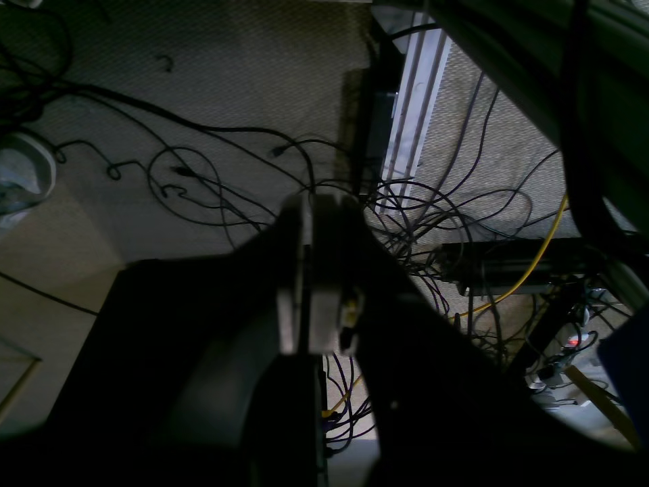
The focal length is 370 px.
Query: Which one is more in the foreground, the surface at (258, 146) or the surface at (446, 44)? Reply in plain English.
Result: Looks like the surface at (446, 44).
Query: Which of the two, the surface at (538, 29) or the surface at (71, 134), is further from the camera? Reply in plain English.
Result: Probably the surface at (71, 134).
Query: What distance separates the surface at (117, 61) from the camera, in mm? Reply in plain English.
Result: 615 millimeters or so.
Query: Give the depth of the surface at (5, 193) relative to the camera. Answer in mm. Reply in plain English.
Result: Depth: 688 millimeters.
